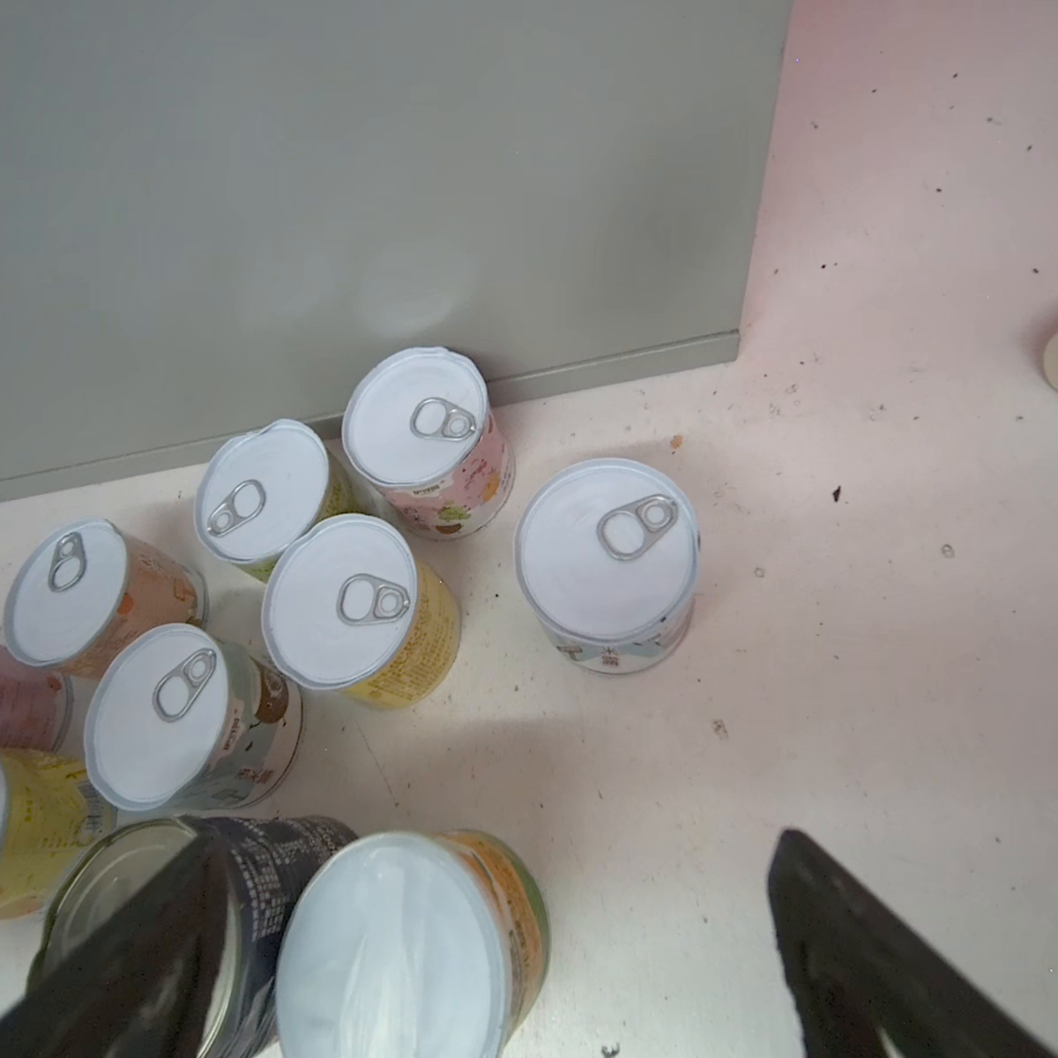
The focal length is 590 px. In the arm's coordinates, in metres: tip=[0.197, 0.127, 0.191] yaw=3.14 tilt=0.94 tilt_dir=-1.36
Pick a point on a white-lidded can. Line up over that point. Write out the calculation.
White-lidded can: at (607, 531)
Where the gripper would land: (601, 843)
Offset right in the picture ≈ 0.018 m
Offset up in the picture ≈ 0.107 m
Picture right, in the arm's axes = (cos(yaw), sin(yaw)) = (cos(3.14), sin(3.14)) = (-1.000, 0.002)
Picture up, in the arm's axes = (-sin(yaw), cos(yaw)) = (-0.002, -1.000)
Move = offset right × picture right + offset up × picture up = 0.018 × (-1.000, 0.002) + 0.107 × (-0.002, -1.000) = (-0.018, -0.107) m
Goal = tip + move = (0.197, 0.127) + (-0.018, -0.107) = (0.179, 0.020) m
Distance to move = √((-0.018)² + (-0.107)²) = 0.109 m
Lined up before the move (within 0.02 m)? 0.109 ≥ 0.02, so no
